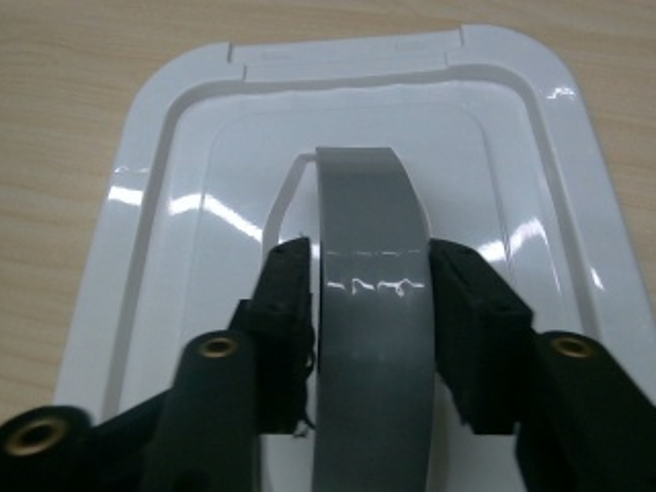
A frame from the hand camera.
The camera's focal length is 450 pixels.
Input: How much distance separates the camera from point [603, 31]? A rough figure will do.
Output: 7in.
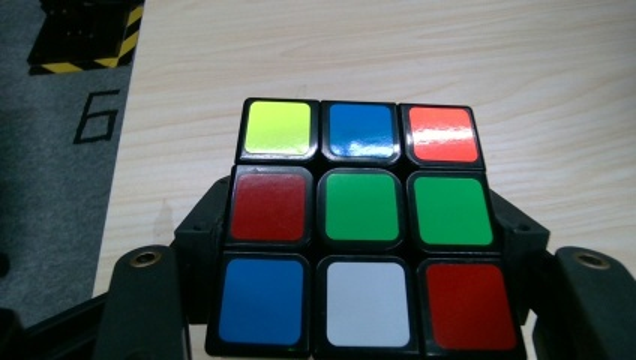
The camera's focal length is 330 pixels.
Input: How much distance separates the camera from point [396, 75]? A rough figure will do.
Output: 9in.
